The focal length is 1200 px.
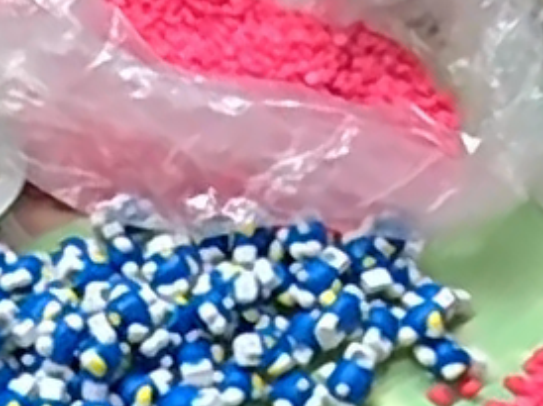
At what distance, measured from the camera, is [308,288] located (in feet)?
1.266

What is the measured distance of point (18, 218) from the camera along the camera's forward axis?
415 mm

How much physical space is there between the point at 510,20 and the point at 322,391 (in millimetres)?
161

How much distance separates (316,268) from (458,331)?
55mm

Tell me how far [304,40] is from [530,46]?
8.2 centimetres

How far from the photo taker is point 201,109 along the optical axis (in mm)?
381

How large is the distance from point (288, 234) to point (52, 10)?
0.105 meters

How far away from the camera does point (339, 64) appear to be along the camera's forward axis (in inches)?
17.61

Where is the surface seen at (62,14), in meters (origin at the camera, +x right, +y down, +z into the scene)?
(-0.065, -0.059, 0.370)

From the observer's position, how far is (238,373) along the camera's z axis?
0.365 m

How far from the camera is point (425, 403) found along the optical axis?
38.0 cm

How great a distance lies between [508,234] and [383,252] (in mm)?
57

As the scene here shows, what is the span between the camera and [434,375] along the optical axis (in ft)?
1.251

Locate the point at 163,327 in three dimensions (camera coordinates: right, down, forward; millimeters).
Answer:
(-33, 38, 364)

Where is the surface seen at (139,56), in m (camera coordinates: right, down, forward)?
(-0.042, -0.047, 0.383)

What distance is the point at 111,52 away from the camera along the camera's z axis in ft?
1.219

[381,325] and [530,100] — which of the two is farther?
[530,100]

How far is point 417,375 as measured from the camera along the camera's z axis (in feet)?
1.263

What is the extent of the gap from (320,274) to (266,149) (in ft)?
0.145
